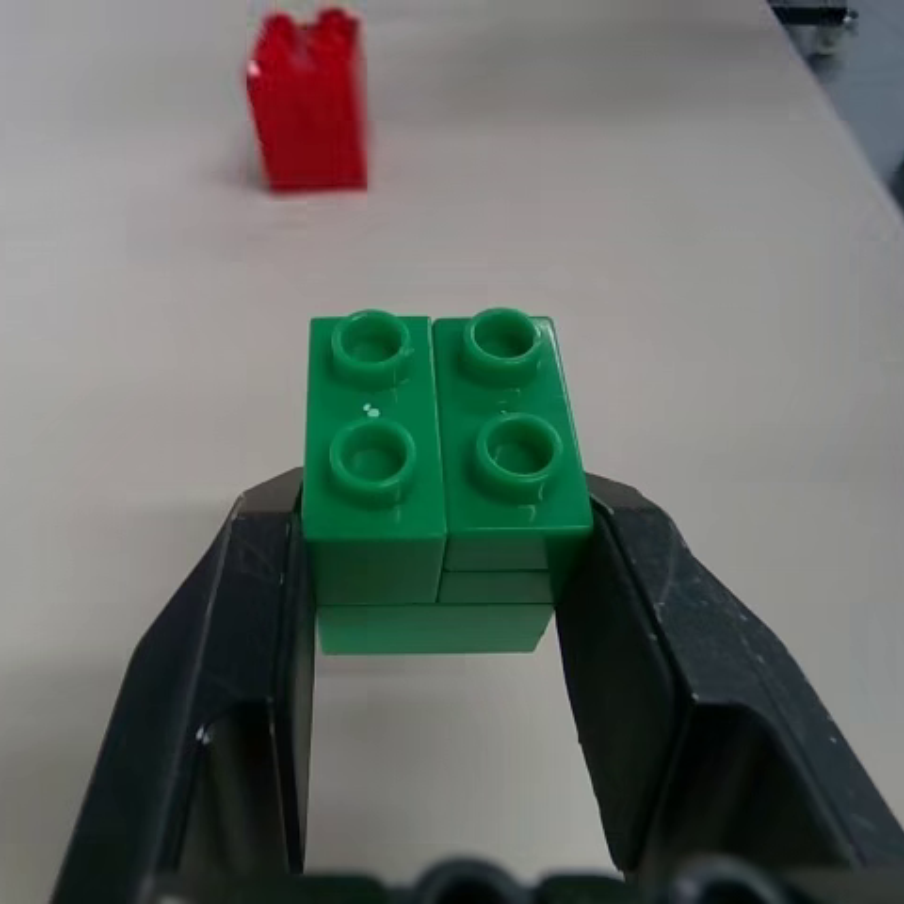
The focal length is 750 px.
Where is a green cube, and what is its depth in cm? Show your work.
Pixel: (443, 473)
Edges: (306, 481), (586, 481)
Size in pixels = 586 - 306 = 280 px
Actual size ≈ 3.2 cm
Depth = focal length × actual size / size in pixels = 750 × 3.2 / 280 = 8.6 cm
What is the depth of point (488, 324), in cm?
9.2
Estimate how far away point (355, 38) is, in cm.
20.4
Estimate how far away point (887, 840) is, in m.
0.055
